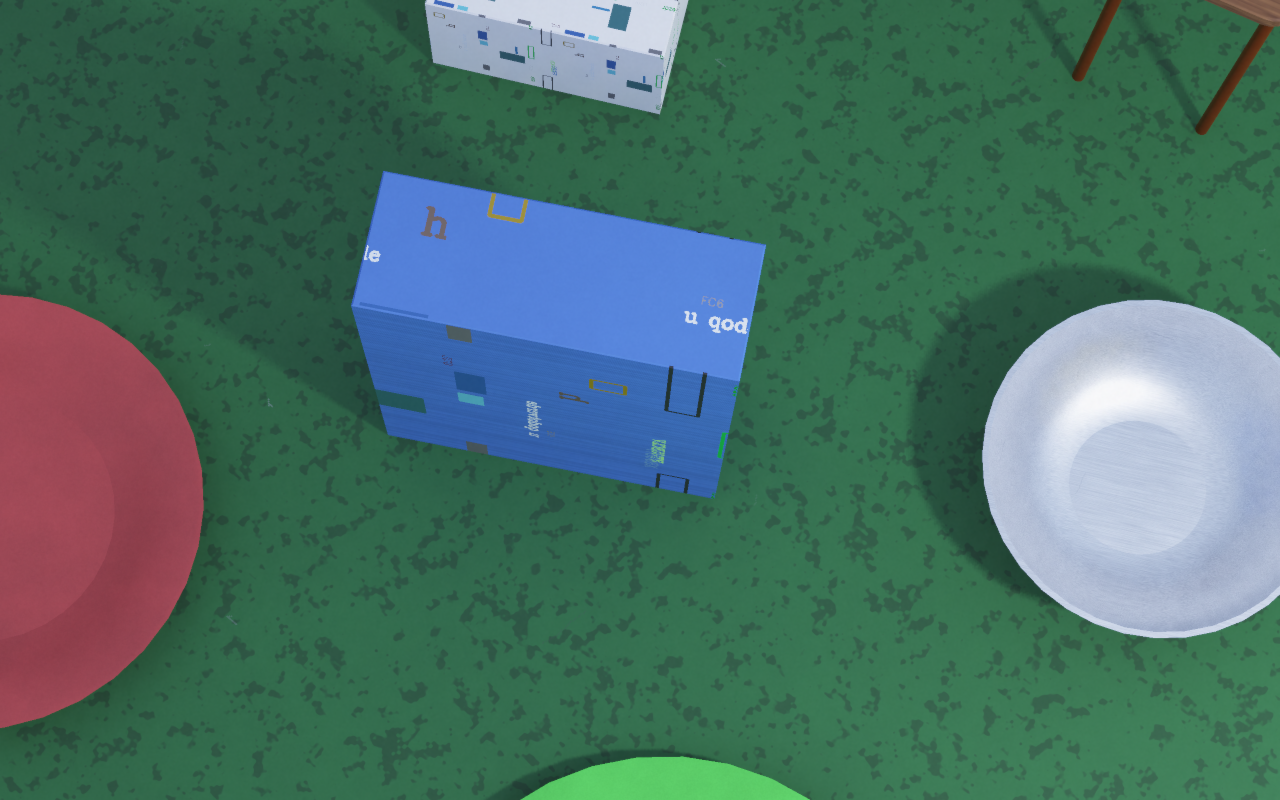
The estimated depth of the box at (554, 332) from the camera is 1.11 m.
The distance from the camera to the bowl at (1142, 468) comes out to 1.33 m.
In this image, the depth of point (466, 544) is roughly 1.31 m.
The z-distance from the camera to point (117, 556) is 1.30 m.
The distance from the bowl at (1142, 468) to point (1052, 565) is 0.08 m.
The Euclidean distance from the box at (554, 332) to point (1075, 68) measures 0.41 m.
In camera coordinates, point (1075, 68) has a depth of 1.38 m.
